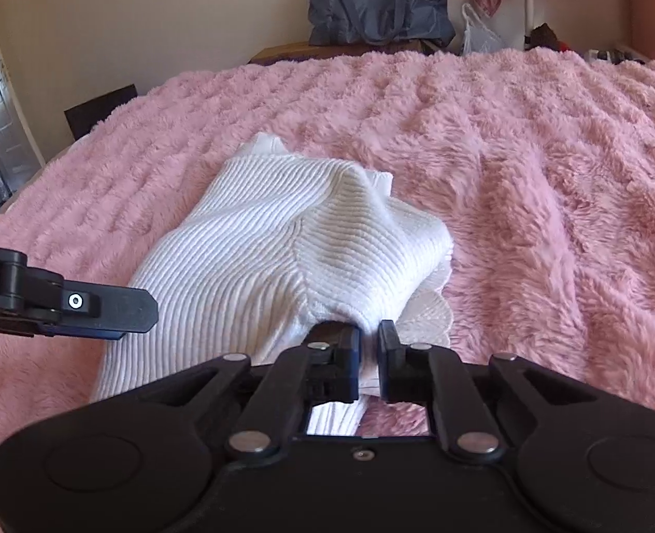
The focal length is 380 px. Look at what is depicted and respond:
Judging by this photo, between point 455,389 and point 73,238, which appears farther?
point 73,238

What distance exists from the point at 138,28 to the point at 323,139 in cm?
181.8

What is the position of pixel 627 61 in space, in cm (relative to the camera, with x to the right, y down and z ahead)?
(57.6, -39.1, 49.9)

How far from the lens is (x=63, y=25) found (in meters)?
1.53

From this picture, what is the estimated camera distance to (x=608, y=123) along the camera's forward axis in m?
0.31

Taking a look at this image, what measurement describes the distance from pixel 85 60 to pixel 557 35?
2374 mm

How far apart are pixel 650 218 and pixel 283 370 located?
28.7cm

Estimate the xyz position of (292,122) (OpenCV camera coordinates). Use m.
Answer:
(-0.045, -0.173, 0.447)

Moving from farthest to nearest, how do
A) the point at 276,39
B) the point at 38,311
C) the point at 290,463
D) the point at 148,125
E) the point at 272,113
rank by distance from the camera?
the point at 276,39, the point at 148,125, the point at 272,113, the point at 38,311, the point at 290,463

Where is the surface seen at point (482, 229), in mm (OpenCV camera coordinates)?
(108, -25, 254)

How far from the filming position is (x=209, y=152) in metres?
0.44

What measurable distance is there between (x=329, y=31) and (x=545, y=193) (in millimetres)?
1221

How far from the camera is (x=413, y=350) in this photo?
9.6cm

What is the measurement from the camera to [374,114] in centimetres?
43.9

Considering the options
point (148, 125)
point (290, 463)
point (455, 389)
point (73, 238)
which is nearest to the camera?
point (290, 463)

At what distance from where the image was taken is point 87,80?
1.76m

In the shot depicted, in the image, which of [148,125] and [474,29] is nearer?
[148,125]

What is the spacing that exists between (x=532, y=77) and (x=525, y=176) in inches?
14.22

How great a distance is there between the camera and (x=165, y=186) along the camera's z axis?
0.42 meters

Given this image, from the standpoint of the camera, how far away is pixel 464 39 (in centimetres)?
114.6

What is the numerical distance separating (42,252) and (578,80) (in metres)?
0.79

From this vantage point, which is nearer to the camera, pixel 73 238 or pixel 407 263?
pixel 407 263

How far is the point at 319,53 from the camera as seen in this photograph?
1.25 meters
